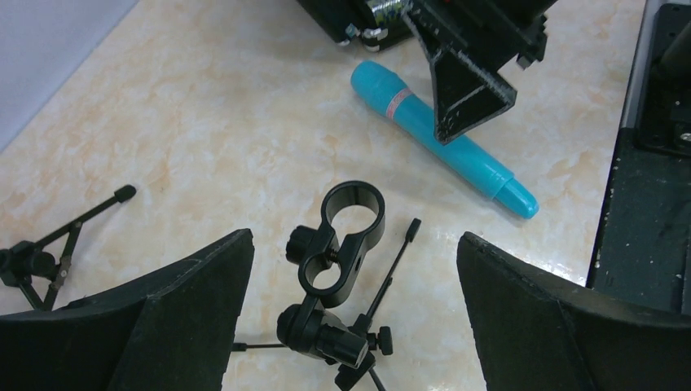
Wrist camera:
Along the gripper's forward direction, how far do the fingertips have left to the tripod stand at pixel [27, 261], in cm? Roughly 7.7 cm.
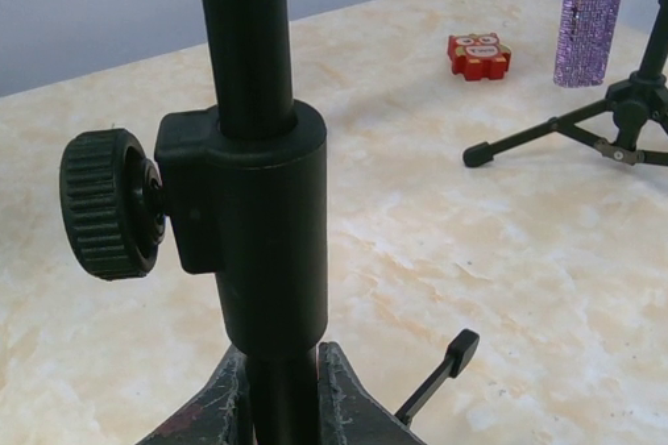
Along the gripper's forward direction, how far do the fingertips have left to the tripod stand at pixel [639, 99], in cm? Roughly 25.6 cm.
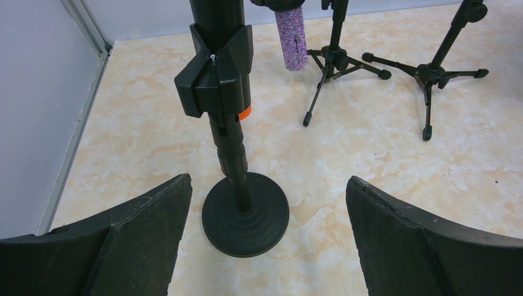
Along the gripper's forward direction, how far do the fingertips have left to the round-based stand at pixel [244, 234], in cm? Roughly 4.3 cm.
